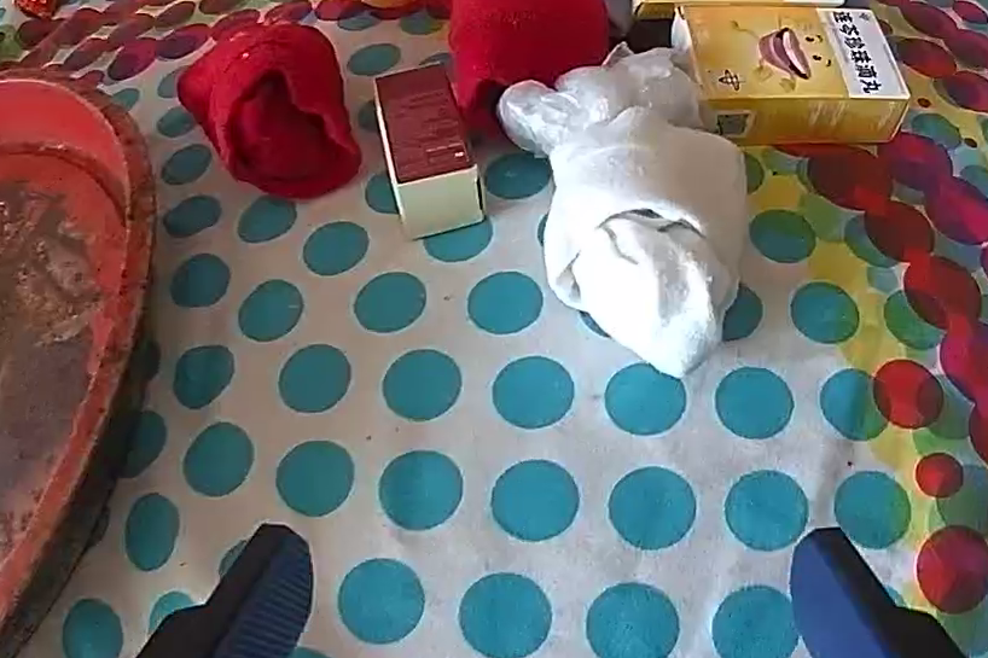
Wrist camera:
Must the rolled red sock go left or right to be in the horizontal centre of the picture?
Right.

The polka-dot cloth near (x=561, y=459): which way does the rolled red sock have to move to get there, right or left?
Right.

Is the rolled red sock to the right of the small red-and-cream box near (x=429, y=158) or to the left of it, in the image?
Left.

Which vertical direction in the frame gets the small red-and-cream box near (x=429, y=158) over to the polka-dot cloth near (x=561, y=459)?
Down.

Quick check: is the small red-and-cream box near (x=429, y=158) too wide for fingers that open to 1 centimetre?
Yes.

